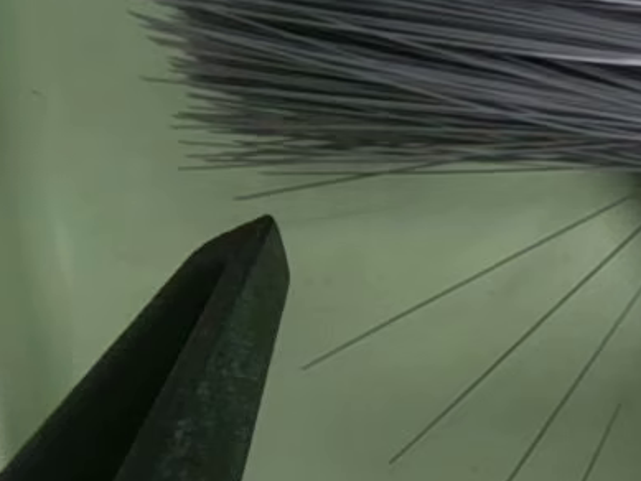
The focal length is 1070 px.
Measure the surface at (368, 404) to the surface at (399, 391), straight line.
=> 0.005 m
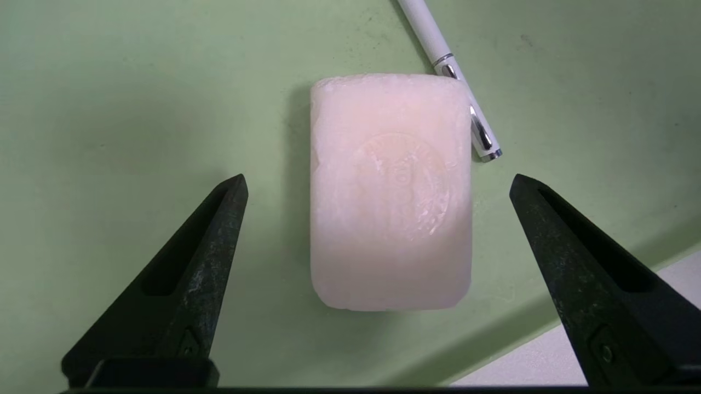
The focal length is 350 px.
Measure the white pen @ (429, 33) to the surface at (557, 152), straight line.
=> 0.079 m
